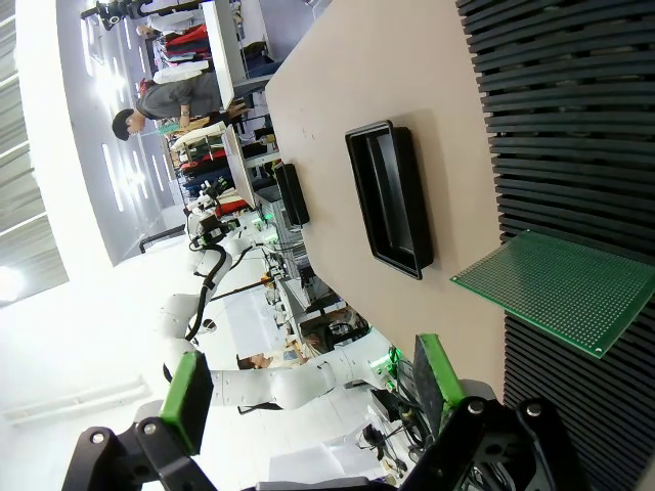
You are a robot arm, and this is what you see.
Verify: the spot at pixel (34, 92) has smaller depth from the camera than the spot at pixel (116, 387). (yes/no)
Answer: yes
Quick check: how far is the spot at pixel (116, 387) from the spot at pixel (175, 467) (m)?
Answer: Somewhere around 4.81 metres.
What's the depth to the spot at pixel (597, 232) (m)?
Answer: About 0.19 metres.
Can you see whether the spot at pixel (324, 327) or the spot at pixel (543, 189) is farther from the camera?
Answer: The spot at pixel (324, 327) is further away.
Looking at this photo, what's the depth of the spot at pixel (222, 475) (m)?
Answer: Roughly 2.75 metres from the viewpoint.
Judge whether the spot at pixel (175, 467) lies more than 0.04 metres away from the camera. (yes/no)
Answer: yes
